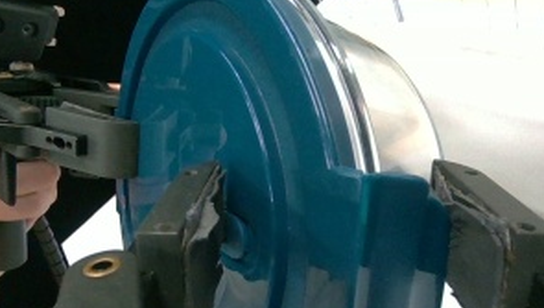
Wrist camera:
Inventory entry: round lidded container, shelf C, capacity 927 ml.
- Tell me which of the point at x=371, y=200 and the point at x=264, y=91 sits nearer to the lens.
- the point at x=371, y=200
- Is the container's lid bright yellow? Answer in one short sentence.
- No, the lid is blue.
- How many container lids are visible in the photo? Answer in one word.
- One
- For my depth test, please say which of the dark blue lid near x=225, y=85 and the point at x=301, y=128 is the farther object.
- the dark blue lid near x=225, y=85
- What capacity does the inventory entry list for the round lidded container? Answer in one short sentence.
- The listed capacity is 927 ml.
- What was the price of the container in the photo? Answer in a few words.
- Can't tell from the photo.
